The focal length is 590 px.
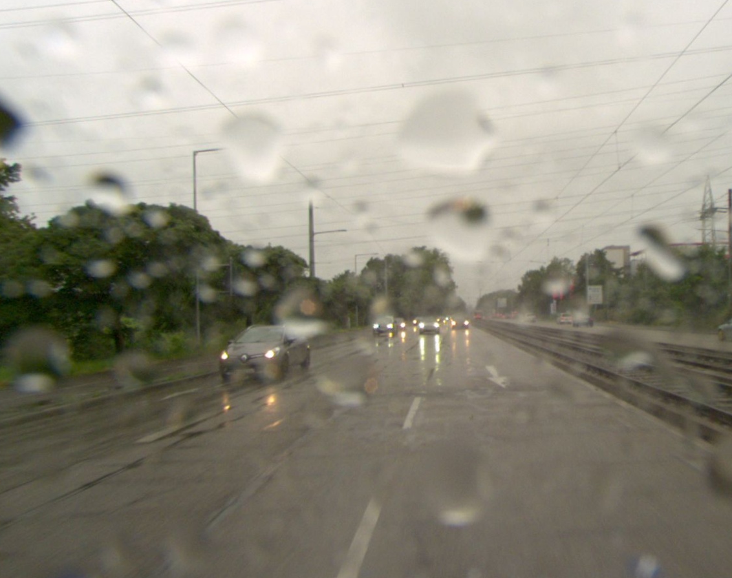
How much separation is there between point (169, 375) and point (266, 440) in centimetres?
1082

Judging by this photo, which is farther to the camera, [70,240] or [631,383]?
[70,240]

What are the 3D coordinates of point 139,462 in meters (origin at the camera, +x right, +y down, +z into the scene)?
(-2.68, 2.16, 7.79)

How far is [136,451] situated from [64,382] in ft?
32.8

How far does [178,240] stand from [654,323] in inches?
2173

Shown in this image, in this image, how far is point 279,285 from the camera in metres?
33.8

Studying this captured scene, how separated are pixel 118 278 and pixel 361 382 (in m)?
10.3

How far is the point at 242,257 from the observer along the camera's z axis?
1198 inches

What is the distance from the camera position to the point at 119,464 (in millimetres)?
7752

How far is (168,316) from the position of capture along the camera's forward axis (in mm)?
26119

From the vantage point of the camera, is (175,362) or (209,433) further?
(175,362)

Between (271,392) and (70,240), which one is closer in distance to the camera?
(271,392)

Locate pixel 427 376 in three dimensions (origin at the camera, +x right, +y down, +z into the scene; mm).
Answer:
(1731, 2305, 15217)

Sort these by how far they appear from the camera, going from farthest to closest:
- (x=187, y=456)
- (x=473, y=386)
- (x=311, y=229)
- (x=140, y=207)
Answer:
(x=311, y=229), (x=140, y=207), (x=473, y=386), (x=187, y=456)

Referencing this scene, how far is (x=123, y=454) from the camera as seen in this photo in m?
8.29

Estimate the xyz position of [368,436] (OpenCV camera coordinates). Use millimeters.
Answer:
(114, 2067, 8223)

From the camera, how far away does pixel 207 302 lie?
29866 millimetres

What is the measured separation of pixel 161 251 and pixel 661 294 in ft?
184

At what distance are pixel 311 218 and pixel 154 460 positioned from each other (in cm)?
4079

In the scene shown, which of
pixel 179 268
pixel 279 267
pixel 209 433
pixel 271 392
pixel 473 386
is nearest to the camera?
pixel 209 433

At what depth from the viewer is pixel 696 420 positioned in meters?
8.53

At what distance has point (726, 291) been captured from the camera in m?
46.7

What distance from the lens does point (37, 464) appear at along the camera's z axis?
25.8 feet
